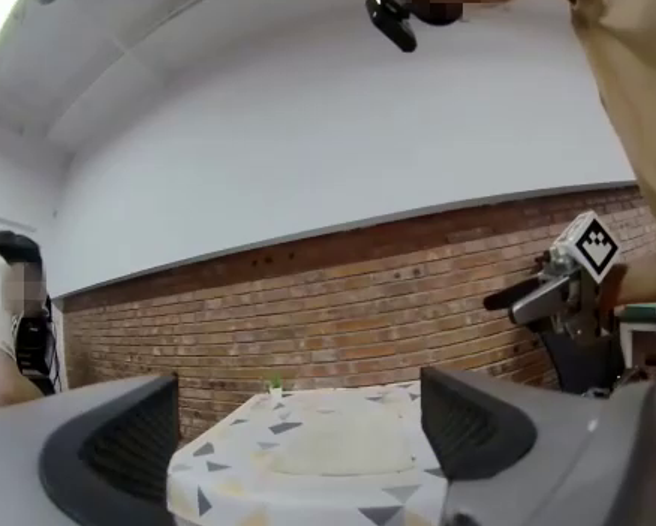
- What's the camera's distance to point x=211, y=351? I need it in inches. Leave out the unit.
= 40.1
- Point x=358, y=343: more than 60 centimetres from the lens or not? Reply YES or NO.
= YES
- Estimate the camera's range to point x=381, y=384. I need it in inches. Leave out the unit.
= 34.3
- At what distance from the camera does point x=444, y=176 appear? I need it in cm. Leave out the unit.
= 85.4
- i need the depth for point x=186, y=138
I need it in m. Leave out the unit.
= 1.144
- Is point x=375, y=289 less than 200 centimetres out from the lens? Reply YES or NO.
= YES
